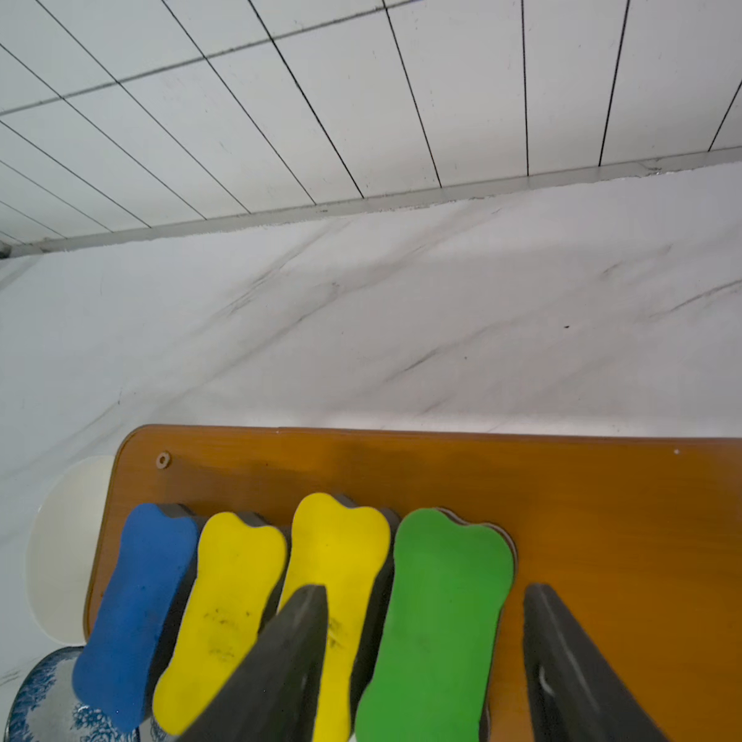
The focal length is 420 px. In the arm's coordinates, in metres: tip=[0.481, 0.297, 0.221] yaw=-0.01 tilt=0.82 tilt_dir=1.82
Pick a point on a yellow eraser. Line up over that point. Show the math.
Yellow eraser: at (239, 550)
Going straight down, the gripper lands at: (457, 585)
Offset right in the image ≈ -0.082 m
Offset up in the image ≈ 0.007 m
Image right, in the arm's axes = (cos(yaw), sin(yaw)) = (cos(-0.01), sin(-0.01)) = (1.000, -0.010)
Image up, in the arm's axes = (-sin(yaw), cos(yaw)) = (0.010, 1.000)
Move = offset right * image right + offset up * image up = -0.082 * (1.000, -0.010) + 0.007 * (0.010, 1.000) = (-0.082, 0.008) m
Goal = tip + move = (0.481, 0.297) + (-0.082, 0.008) = (0.399, 0.305) m
Distance to move = sqrt((-0.082)^2 + 0.008^2) = 0.082 m
Lined up before the move (within 0.02 m)? 0.082 >= 0.02, so no
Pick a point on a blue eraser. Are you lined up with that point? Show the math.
Blue eraser: at (124, 658)
Going straight down, the gripper lands at: (457, 585)
Offset right in the image ≈ -0.127 m
Offset up in the image ≈ -0.029 m
Image right, in the arm's axes = (cos(yaw), sin(yaw)) = (cos(-0.01), sin(-0.01)) = (1.000, -0.010)
Image up, in the arm's axes = (-sin(yaw), cos(yaw)) = (0.010, 1.000)
Move = offset right * image right + offset up * image up = -0.127 * (1.000, -0.010) + (-0.029) * (0.010, 1.000) = (-0.127, -0.028) m
Goal = tip + move = (0.481, 0.297) + (-0.127, -0.028) = (0.354, 0.269) m
Distance to move = sqrt((-0.127)^2 + (-0.028)^2) = 0.130 m
Lined up (within 0.02 m)? 0.130 >= 0.02, so no
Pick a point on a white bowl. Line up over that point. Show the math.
White bowl: at (62, 545)
Going straight down, the gripper lands at: (457, 585)
Offset right in the image ≈ -0.336 m
Offset up in the image ≈ -0.003 m
Image right, in the arm's axes = (cos(yaw), sin(yaw)) = (cos(-0.01), sin(-0.01)) = (1.000, -0.010)
Image up, in the arm's axes = (-sin(yaw), cos(yaw)) = (0.010, 1.000)
Move = offset right * image right + offset up * image up = -0.336 * (1.000, -0.010) + (-0.003) * (0.010, 1.000) = (-0.336, 0.000) m
Goal = tip + move = (0.481, 0.297) + (-0.336, 0.000) = (0.145, 0.297) m
Distance to move = sqrt((-0.336)^2 + 0.000^2) = 0.336 m
Lined up before the move (within 0.02 m)? 0.336 >= 0.02, so no
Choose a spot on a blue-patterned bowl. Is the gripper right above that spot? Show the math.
Blue-patterned bowl: at (50, 717)
Going straight down, the gripper lands at: (457, 585)
Offset right in the image ≈ -0.327 m
Offset up in the image ≈ -0.113 m
Image right, in the arm's axes = (cos(yaw), sin(yaw)) = (cos(-0.01), sin(-0.01)) = (1.000, -0.010)
Image up, in the arm's axes = (-sin(yaw), cos(yaw)) = (0.010, 1.000)
Move = offset right * image right + offset up * image up = -0.327 * (1.000, -0.010) + (-0.113) * (0.010, 1.000) = (-0.328, -0.110) m
Goal = tip + move = (0.481, 0.297) + (-0.328, -0.110) = (0.153, 0.187) m
Distance to move = sqrt((-0.328)^2 + (-0.110)^2) = 0.346 m
Lined up (within 0.02 m)? 0.346 >= 0.02, so no
